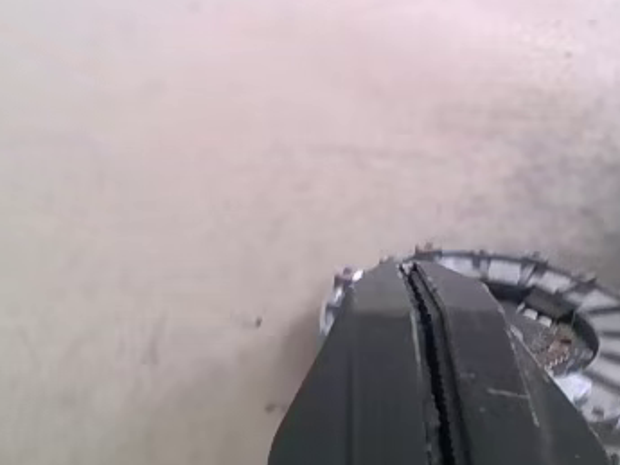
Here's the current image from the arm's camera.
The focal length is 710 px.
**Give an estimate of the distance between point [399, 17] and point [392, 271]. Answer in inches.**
approximately 11.9 inches

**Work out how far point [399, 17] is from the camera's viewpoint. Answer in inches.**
approximately 14.5 inches

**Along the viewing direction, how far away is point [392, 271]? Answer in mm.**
approximately 91 millimeters

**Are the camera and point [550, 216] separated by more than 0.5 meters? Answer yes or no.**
no

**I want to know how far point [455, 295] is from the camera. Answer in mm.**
approximately 79 millimeters

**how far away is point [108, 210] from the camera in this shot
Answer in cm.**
approximately 23.0 centimeters

